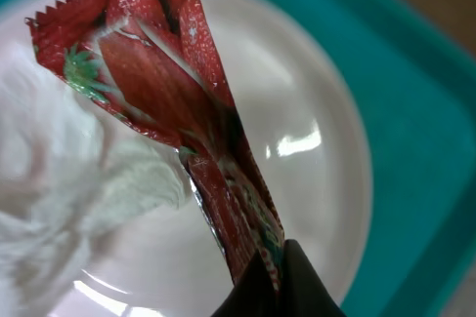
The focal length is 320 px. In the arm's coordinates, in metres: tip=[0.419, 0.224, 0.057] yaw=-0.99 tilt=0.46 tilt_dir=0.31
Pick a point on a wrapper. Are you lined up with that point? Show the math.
Wrapper: pixel (123, 43)
Spot straight below the gripper: (262, 213)
Error right in the image ≈ -0.046 m
Error up in the image ≈ 0.065 m
Image right, in the arm's axes = (cos(yaw), sin(yaw)) = (cos(-0.99), sin(-0.99)) = (0.549, -0.836)
Image up, in the arm's axes = (-sin(yaw), cos(yaw)) = (0.836, 0.549)
Move = error right × image right + error up × image up = -0.046 × (0.549, -0.836) + 0.065 × (0.836, 0.549) = (0.029, 0.074) m
New position = tip + move = (0.419, 0.224) + (0.029, 0.074) = (0.448, 0.298) m
Distance to move = √(0.029² + 0.074²) = 0.079 m
Lined up (within 0.02 m)? 0.079 ≥ 0.02, so no
